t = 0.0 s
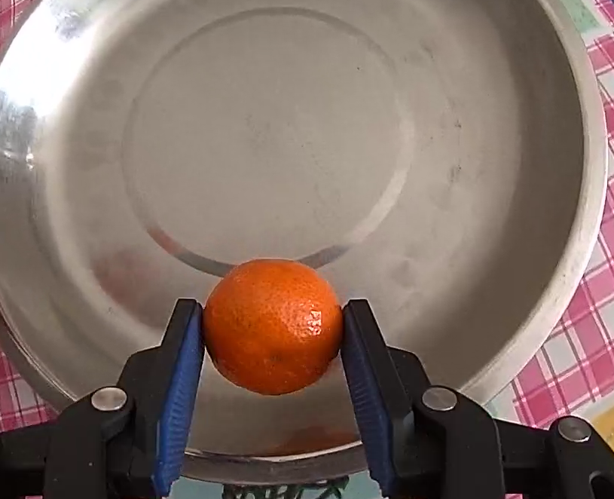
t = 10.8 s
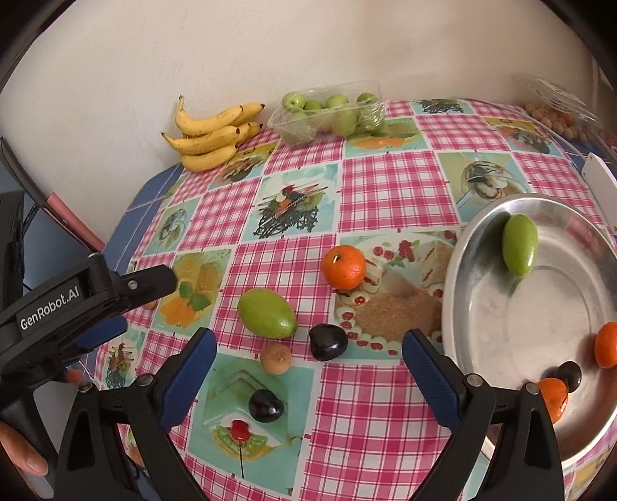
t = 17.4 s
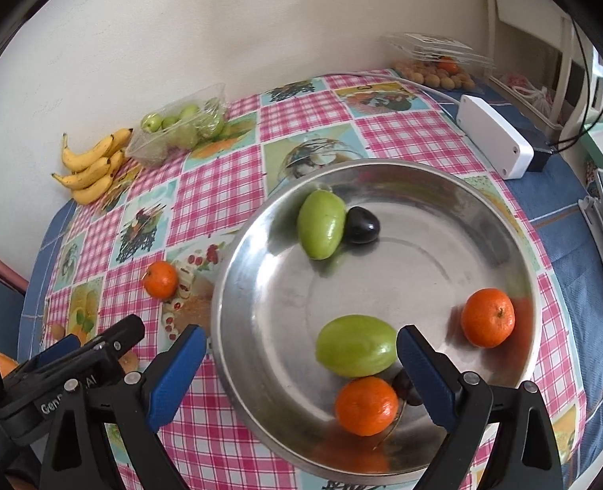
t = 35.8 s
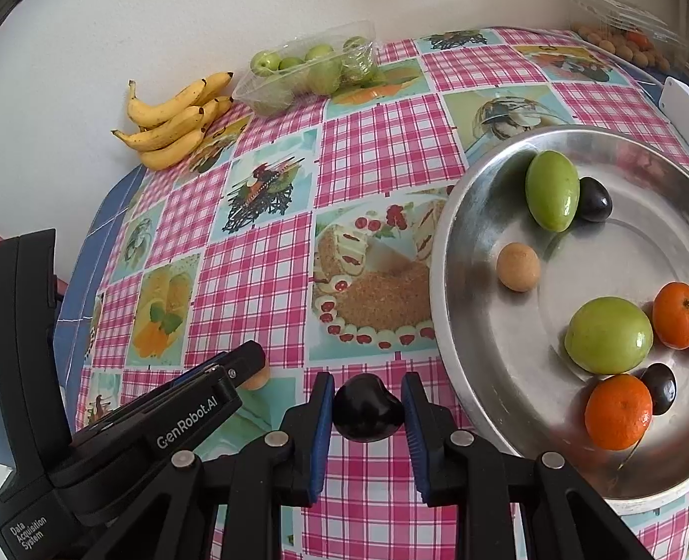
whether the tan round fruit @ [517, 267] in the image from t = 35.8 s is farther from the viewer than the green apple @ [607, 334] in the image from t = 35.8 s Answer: Yes.
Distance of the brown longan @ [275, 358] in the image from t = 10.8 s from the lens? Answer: 16.5 centimeters.
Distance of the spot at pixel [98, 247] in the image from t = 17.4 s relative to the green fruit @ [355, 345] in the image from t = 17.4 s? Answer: 39.6 centimeters.
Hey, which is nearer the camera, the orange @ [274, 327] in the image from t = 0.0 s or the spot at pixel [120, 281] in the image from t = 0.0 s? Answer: The orange @ [274, 327] in the image from t = 0.0 s.
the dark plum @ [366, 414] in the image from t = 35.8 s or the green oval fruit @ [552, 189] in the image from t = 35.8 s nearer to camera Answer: The dark plum.
